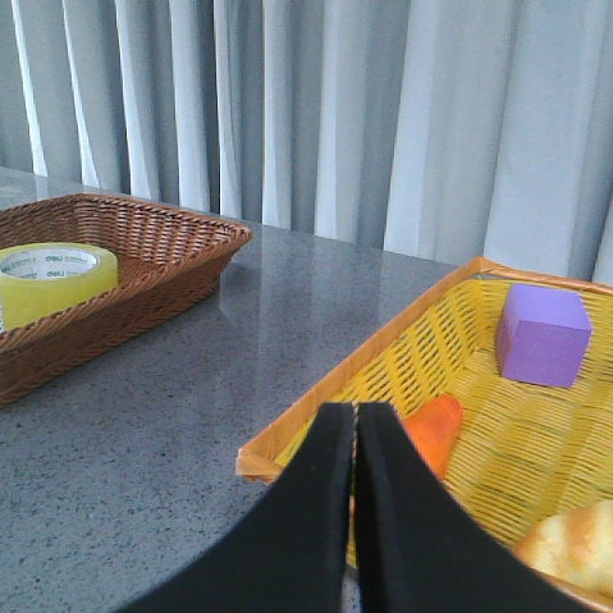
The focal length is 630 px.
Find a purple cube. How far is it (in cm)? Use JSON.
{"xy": [543, 332], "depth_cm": 49.4}
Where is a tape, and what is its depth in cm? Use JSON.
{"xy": [28, 282], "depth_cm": 52.4}
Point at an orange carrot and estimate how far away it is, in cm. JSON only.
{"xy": [431, 428], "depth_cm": 39.4}
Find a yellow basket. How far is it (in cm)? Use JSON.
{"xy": [540, 451], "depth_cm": 44.0}
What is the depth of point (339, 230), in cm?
85.3
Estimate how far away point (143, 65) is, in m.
0.881
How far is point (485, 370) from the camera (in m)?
0.532
